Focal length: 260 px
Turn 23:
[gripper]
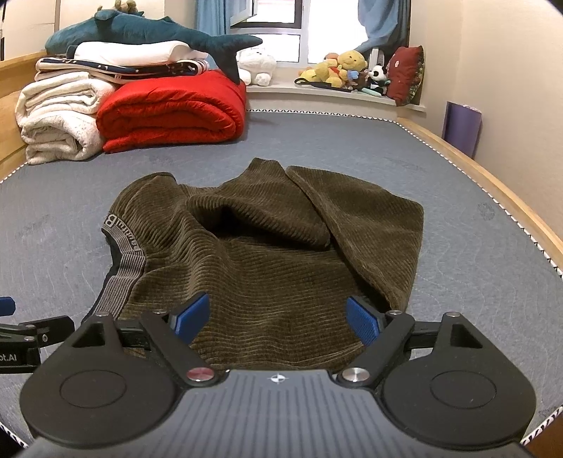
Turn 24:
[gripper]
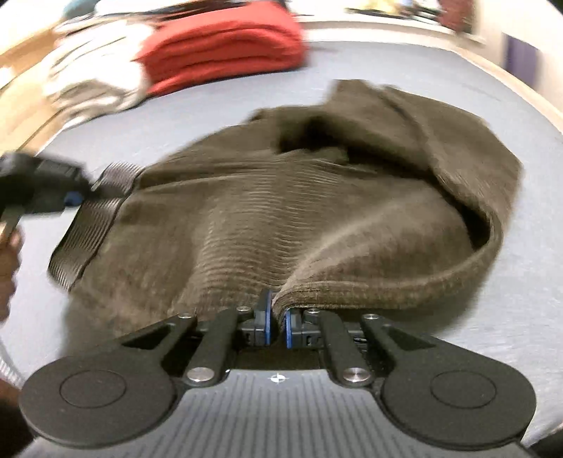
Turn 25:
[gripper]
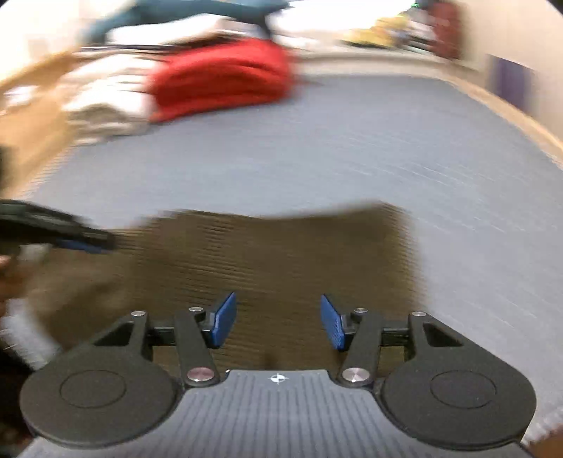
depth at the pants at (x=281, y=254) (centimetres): 27.4
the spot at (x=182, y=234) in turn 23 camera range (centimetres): 39.0
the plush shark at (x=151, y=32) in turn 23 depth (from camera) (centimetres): 77.7
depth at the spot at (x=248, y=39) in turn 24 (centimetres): 64.9
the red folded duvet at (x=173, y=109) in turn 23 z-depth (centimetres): 78.3
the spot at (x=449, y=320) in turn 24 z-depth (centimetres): 19.4
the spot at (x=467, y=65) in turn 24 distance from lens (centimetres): 78.5
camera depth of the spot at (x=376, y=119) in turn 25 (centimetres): 65.7
